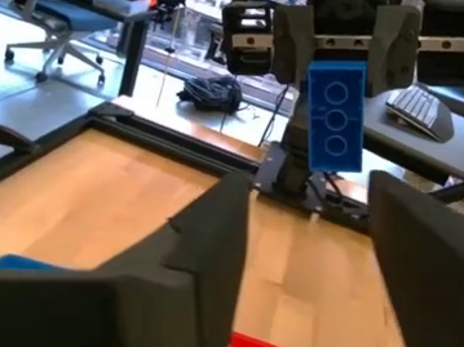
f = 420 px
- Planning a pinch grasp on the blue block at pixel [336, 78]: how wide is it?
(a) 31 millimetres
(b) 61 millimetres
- (a) 31 millimetres
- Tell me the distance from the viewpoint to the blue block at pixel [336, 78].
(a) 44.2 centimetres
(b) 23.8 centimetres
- (b) 23.8 centimetres
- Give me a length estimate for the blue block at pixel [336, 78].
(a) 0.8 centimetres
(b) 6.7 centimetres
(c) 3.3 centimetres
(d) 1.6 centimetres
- (b) 6.7 centimetres
